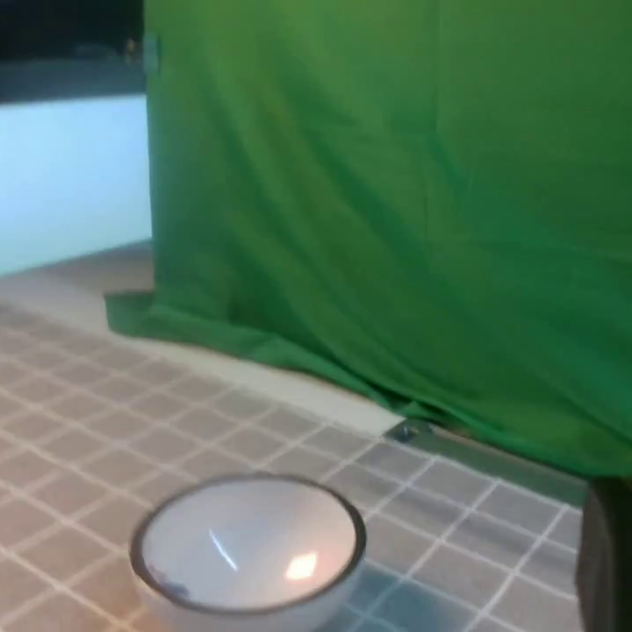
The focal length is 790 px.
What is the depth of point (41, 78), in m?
1.39
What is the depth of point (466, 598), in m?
0.43
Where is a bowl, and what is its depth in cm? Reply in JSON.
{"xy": [249, 545], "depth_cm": 42.4}
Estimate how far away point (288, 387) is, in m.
0.66
